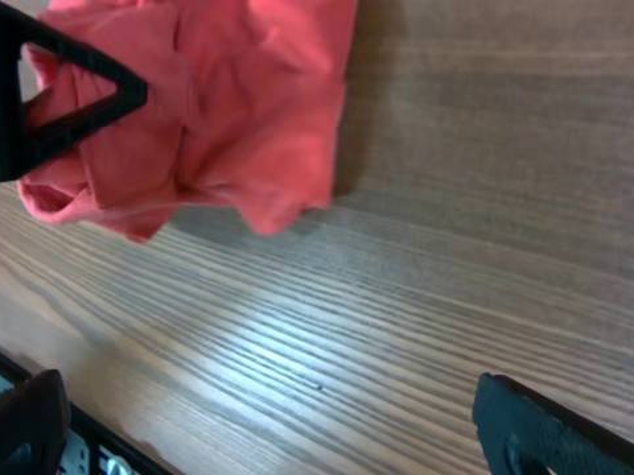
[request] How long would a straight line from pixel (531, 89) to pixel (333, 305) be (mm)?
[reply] Approx. 160 millimeters
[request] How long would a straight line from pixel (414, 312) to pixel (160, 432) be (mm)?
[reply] Approx. 271 millimeters
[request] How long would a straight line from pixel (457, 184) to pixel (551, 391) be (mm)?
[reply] Approx. 114 millimeters
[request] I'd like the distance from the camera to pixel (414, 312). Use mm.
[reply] Approx. 252 millimeters
